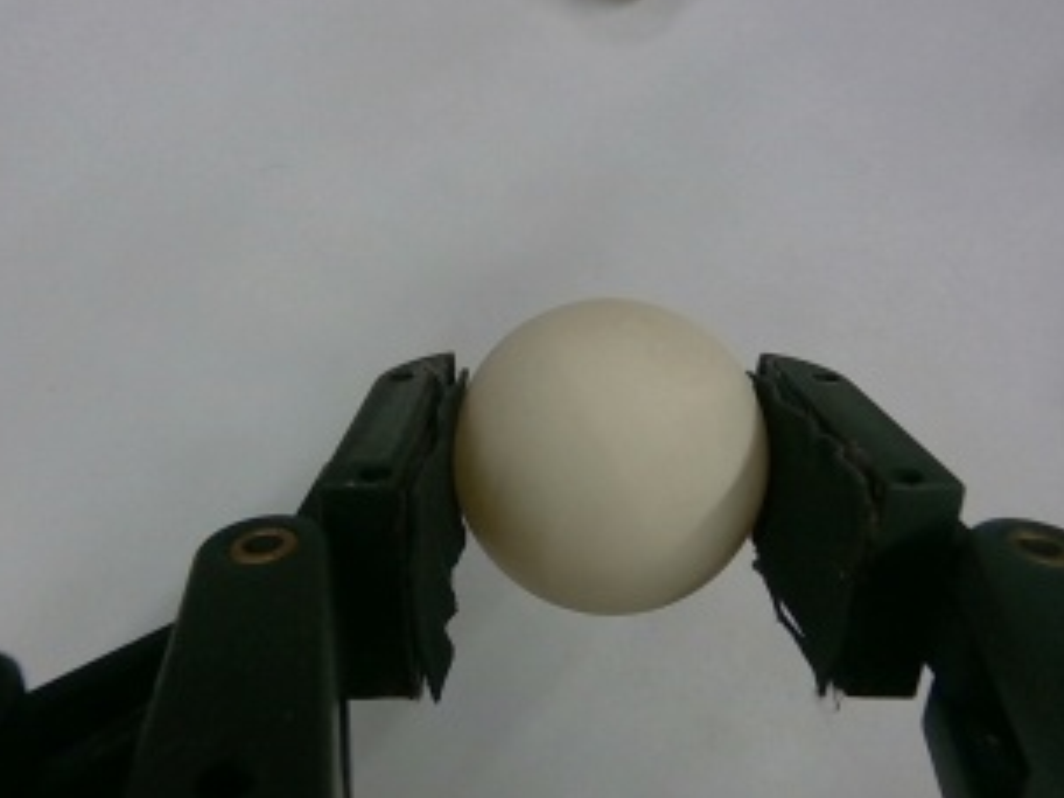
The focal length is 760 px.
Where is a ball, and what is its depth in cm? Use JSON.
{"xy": [610, 439], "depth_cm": 7.5}
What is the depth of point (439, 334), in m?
0.214
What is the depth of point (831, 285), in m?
0.224
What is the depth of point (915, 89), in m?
0.252
